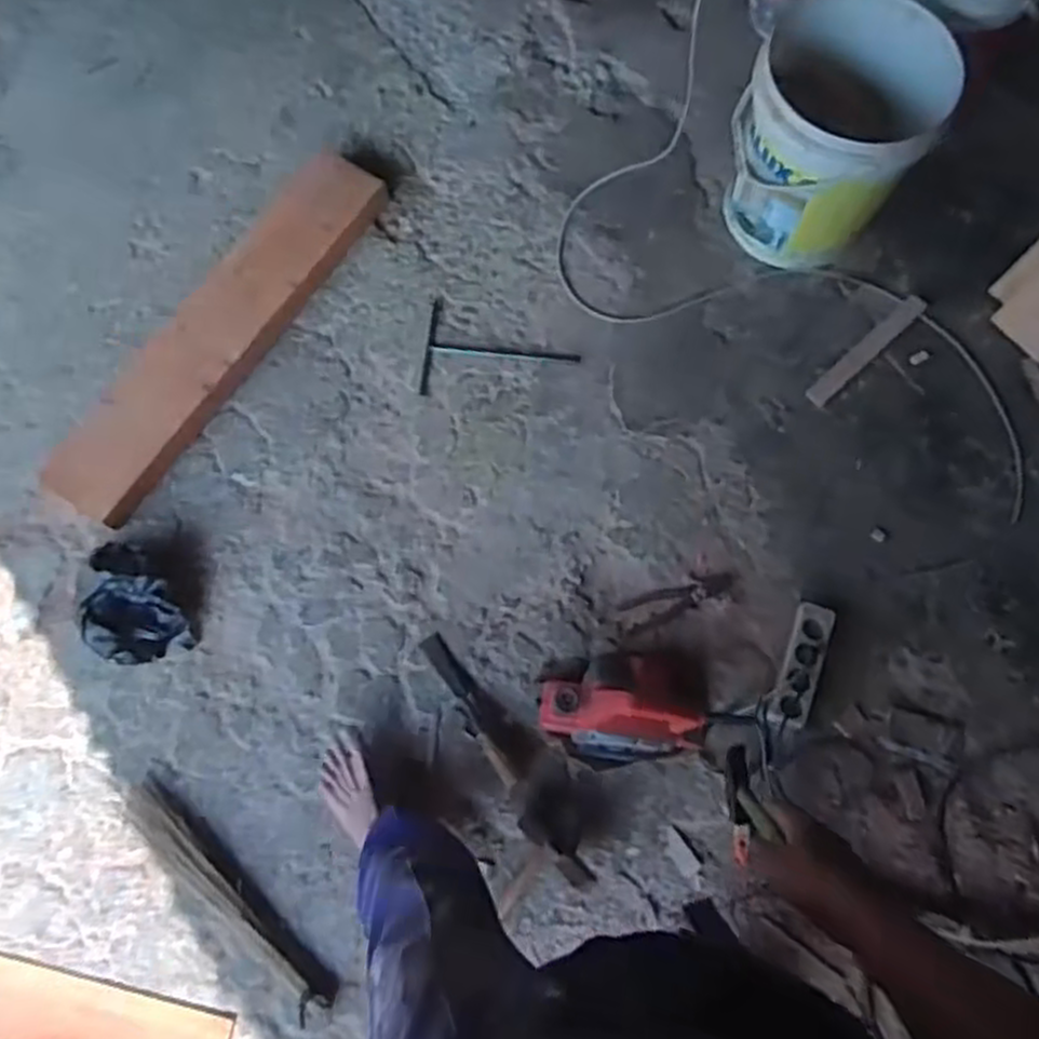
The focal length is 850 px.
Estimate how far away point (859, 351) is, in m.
1.555
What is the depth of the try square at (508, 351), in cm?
160.6
